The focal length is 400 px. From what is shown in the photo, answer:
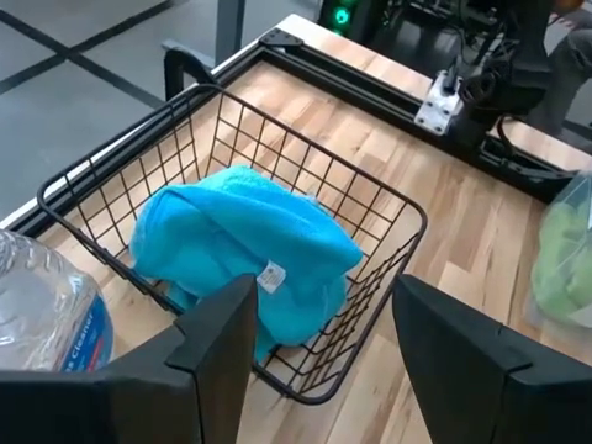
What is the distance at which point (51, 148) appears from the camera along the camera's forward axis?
1.59 metres

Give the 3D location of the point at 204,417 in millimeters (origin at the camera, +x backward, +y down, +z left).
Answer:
(-61, 30, 14)

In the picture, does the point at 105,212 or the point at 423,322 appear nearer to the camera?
the point at 423,322

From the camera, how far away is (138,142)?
20.41 inches

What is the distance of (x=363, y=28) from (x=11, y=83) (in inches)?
65.38

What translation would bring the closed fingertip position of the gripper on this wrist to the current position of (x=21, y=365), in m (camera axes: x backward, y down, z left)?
(-0.129, 0.067, 0.176)

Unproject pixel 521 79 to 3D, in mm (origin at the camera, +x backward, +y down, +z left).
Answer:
(-524, -187, -296)

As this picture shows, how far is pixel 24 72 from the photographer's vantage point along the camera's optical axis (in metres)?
1.81

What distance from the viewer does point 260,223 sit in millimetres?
335

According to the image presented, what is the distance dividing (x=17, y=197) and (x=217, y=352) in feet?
5.58

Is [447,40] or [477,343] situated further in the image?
[447,40]

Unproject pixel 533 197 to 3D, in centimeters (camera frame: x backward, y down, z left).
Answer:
(-61.6, -3.7, -36.7)

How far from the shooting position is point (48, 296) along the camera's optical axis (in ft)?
0.80

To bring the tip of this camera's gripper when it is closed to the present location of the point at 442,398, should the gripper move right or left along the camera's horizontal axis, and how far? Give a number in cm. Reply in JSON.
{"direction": "right", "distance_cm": 2.0}

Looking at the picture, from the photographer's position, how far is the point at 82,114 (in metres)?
1.72

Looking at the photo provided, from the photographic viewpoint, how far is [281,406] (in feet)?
1.23

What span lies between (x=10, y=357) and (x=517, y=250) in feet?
1.87

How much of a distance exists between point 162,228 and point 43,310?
0.10m

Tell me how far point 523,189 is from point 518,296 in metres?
0.20

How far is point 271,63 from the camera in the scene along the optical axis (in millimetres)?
695

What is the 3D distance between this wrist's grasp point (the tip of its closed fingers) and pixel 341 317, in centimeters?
33.9

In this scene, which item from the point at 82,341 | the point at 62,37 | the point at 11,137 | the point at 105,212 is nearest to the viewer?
the point at 82,341

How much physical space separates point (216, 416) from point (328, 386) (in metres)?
0.35

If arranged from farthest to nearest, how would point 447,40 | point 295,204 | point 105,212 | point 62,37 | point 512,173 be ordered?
point 447,40 → point 62,37 → point 512,173 → point 105,212 → point 295,204

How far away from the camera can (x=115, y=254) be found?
43.4 centimetres

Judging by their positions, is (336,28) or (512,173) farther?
(336,28)

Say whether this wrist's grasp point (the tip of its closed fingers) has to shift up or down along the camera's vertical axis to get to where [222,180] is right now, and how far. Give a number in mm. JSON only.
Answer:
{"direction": "up", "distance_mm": 58}
